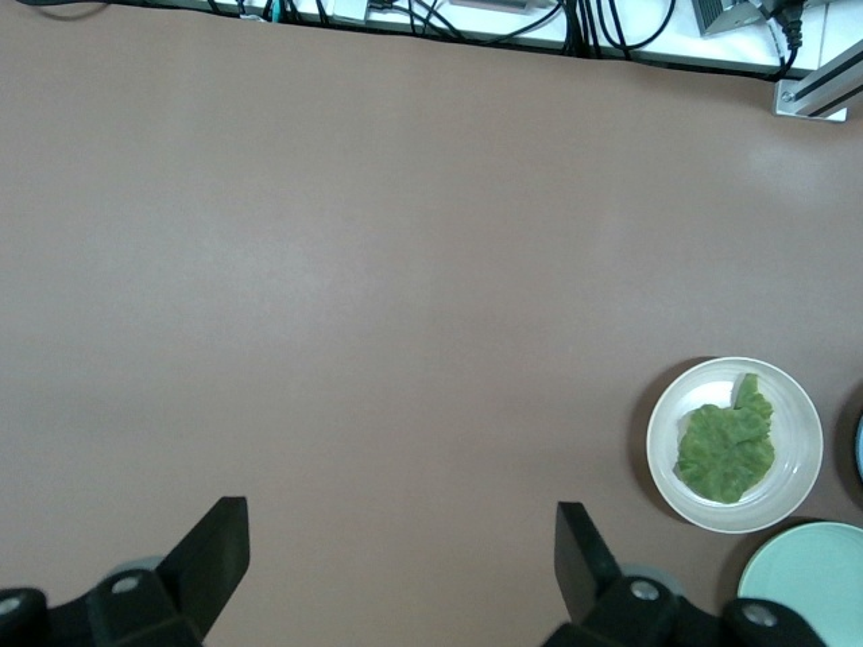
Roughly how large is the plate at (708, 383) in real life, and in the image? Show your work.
Physical span ≈ 19.8 cm
Edges: (734, 357), (734, 531)
Span in the image = 531 - 357 = 174 px
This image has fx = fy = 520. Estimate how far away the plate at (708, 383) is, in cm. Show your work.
Depth = focal length · physical span / span in the image = 520 · 19.8 / 174 = 59.2 cm
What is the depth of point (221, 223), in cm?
60.8
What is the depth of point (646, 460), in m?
0.605
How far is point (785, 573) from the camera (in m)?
0.591
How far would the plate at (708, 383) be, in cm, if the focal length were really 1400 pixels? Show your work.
Depth = focal length · physical span / span in the image = 1400 · 19.8 / 174 = 159.3 cm
